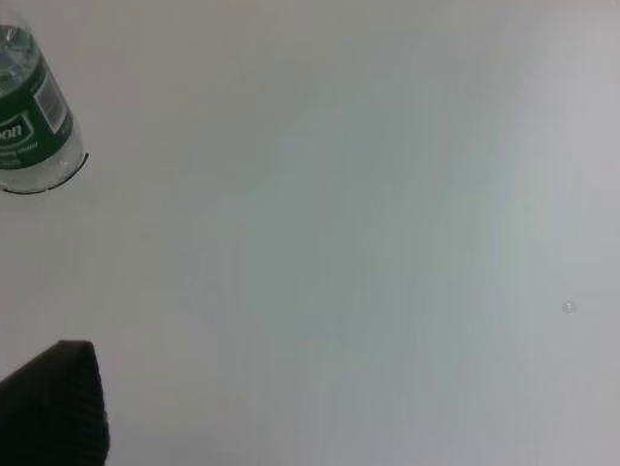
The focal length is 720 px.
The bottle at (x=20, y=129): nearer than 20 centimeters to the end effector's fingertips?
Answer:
No
